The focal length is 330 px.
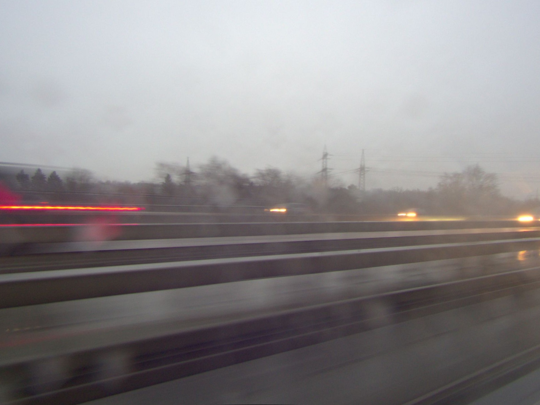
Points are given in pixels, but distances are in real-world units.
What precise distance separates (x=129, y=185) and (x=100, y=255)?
2276 mm

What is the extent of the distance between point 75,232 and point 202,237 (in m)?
1.30

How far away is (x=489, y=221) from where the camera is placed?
734 cm

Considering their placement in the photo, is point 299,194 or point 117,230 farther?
point 299,194

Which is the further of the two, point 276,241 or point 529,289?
point 529,289

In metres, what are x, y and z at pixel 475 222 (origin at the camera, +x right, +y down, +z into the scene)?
(4.25, 0.39, 7.02)

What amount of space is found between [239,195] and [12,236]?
35.9 m

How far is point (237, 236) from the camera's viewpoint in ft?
13.4

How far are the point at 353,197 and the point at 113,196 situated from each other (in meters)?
44.6

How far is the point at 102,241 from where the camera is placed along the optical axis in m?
3.32

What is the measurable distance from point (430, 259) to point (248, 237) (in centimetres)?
218

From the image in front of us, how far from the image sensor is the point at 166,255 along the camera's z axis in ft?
13.0

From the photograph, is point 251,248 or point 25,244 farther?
point 251,248

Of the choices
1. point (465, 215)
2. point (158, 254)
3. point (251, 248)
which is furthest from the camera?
point (465, 215)

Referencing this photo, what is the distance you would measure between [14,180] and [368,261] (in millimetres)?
5112

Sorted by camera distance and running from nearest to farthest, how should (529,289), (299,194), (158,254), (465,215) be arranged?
(158,254)
(529,289)
(465,215)
(299,194)

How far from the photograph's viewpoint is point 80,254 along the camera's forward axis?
3.18 metres

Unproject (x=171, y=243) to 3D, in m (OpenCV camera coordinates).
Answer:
(-1.14, 0.45, 3.80)

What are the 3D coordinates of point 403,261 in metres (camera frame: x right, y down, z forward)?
(1.43, 0.61, 3.63)

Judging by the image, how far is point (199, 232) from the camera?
148 inches

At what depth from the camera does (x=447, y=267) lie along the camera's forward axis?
654 centimetres

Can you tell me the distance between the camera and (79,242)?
3.14 metres

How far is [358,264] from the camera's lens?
10.6 ft
